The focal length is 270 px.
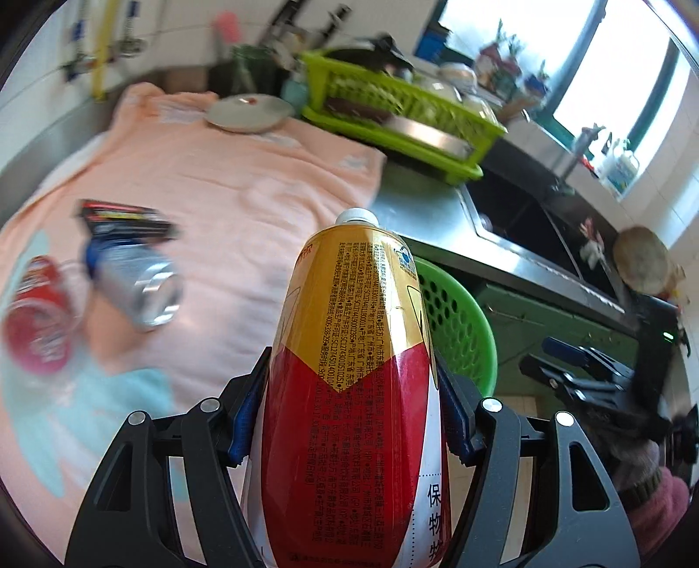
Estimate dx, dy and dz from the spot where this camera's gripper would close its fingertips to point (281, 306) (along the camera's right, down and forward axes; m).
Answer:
(-0.067, -0.011, 0.122)

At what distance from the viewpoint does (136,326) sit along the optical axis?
7.46 inches

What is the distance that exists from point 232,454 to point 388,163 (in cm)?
55.0

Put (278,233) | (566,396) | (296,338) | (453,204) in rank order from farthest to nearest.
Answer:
(453,204)
(278,233)
(566,396)
(296,338)

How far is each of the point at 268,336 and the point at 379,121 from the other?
0.410 meters

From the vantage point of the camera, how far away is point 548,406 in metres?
1.054

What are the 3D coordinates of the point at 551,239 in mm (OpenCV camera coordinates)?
(615, -133, 654)

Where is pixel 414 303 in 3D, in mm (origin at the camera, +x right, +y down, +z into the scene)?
(24, 8, 101)

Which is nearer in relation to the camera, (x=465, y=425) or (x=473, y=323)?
(x=465, y=425)

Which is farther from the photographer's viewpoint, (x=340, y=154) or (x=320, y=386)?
(x=340, y=154)

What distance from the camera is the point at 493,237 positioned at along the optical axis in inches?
18.18

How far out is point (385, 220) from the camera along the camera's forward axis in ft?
1.277

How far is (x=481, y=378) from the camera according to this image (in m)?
0.326

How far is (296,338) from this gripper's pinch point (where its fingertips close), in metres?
0.050

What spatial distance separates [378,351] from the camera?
0.081 meters

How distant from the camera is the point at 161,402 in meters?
0.163

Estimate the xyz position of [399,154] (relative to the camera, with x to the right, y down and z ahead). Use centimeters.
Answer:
(11.0, -29.2, 55.7)

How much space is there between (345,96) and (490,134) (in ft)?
0.944

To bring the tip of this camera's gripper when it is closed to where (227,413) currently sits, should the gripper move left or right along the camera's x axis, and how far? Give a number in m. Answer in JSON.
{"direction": "left", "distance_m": 0.039}

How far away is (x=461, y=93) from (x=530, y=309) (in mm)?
509

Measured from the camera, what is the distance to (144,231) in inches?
7.92

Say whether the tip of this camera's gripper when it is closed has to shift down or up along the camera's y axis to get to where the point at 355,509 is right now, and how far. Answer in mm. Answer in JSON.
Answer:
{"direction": "down", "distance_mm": 23}

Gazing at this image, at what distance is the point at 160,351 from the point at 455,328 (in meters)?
0.405

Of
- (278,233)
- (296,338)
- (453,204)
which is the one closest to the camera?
(296,338)

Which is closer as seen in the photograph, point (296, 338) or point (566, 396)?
point (296, 338)

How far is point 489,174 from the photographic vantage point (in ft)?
2.424

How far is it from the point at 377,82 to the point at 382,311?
0.456 meters
